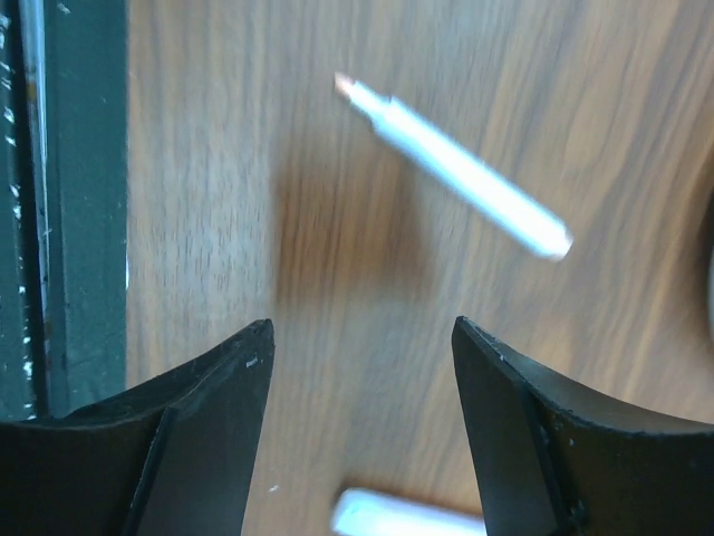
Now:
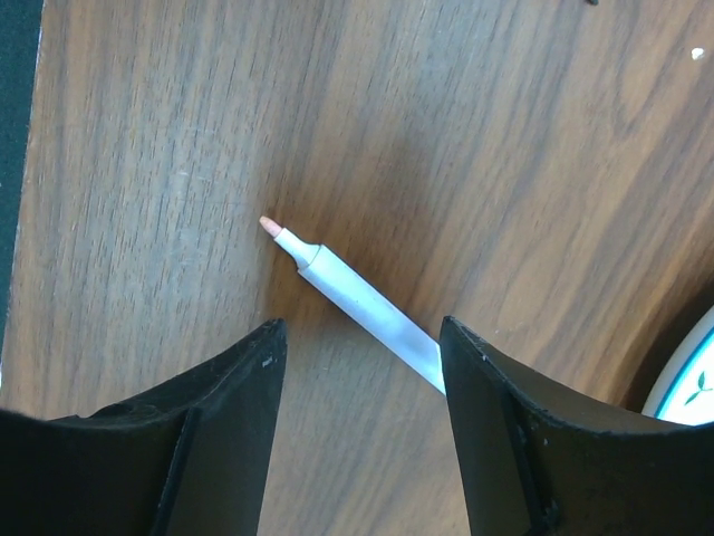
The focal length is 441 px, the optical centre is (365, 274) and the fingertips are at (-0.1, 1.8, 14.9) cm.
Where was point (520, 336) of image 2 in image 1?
[587, 174]
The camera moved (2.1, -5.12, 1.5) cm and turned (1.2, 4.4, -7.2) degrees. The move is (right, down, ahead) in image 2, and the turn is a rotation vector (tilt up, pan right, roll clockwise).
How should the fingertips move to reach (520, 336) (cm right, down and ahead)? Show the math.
Same point in image 1: (587, 174)
Lens distortion: small
Without the rotation = (587, 174) rotated by (-1.2, -4.4, 7.2) degrees = (555, 212)
Shift in y = 212 - 336 = -124 px
Pixels from centre = 212 - 274 = -62 px
Depth = (focal length * move down - pixels from centre * move ahead) / shift = (441 * (-5.12) - (-62) * 1.5) / (-124) = (-2257.92 - (-93)) / (-124) = -2164.92 / (-124) = 17.5 cm
Right of the camera = (x - centre x) * depth / focal length = (520 - 365) * 17.5 / 441 = 6.2 cm
Down from the camera = (y - centre y) * depth / focal length = (336 - 274) * 17.5 / 441 = 2.5 cm
From the fingertips = (right, down, depth) - fingertips = (6.2, 2.5, 17.5) - (-0.1, 1.8, 14.9) = (6.3, 0.7, 2.6) cm
If I closed now, would that point be between the fingertips? no
